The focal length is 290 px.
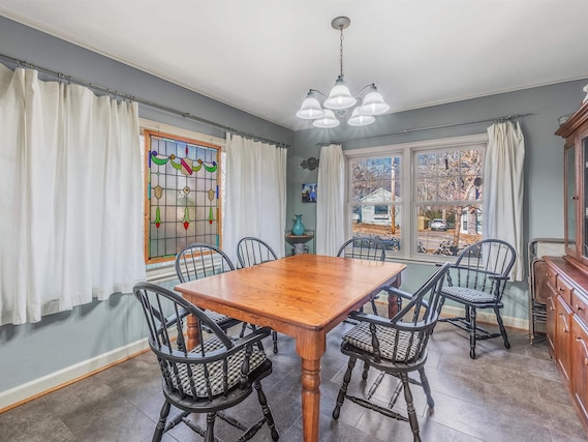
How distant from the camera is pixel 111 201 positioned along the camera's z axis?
234cm

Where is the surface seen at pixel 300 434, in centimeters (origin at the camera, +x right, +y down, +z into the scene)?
(4, 120, 162)

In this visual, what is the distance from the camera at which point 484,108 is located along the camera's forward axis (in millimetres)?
3137

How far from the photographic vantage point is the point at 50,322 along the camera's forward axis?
2.11 meters

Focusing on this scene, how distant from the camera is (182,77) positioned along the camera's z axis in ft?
9.23

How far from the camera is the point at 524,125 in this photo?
2940mm

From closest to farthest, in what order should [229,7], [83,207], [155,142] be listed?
1. [229,7]
2. [83,207]
3. [155,142]

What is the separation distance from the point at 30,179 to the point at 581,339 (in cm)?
351

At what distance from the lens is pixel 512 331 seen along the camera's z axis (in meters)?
2.93

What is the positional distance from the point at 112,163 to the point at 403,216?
322 centimetres

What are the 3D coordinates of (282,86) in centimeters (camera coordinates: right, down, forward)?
(-11, -139, 299)

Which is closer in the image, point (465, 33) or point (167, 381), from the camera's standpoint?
point (167, 381)

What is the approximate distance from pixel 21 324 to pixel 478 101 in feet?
14.9

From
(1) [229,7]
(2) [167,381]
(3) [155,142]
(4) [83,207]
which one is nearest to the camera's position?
(2) [167,381]

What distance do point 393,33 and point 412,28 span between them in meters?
0.13

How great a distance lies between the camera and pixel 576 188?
224 centimetres

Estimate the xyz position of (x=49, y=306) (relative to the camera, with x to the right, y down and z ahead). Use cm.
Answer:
(-172, 60, 206)

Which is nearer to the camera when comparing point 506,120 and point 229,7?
point 229,7

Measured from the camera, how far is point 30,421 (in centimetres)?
179

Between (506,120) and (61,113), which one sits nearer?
(61,113)

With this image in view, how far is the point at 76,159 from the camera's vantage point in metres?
2.17

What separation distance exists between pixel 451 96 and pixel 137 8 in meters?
3.06

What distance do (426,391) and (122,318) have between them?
95.7 inches
